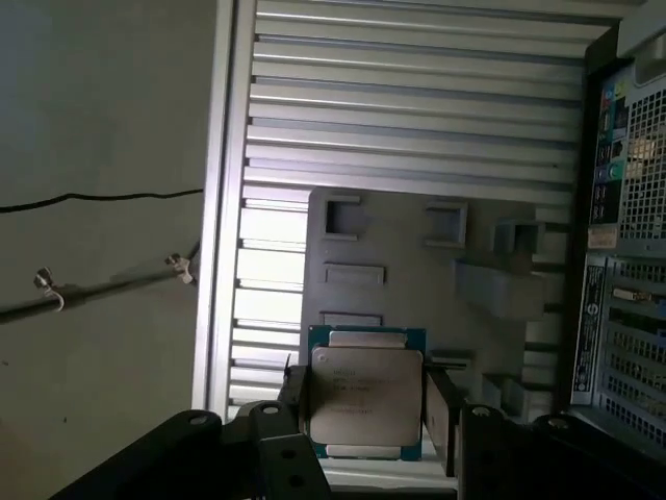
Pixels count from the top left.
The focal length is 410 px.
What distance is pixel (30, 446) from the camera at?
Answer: ~1.303 meters.
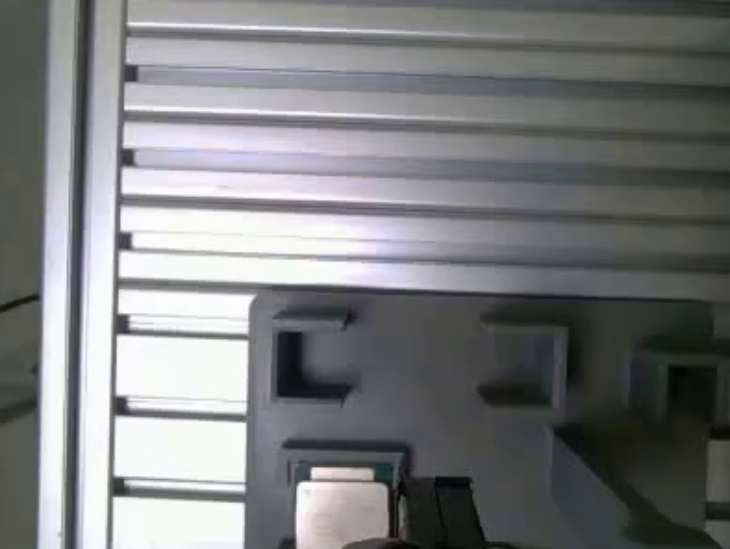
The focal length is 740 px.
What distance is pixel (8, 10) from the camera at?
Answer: ~1.201 meters.
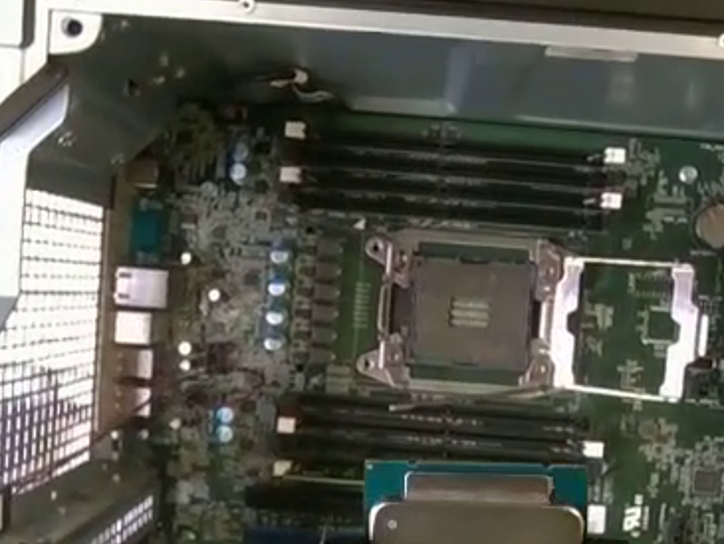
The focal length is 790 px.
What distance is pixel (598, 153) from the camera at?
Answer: ~0.369 meters.
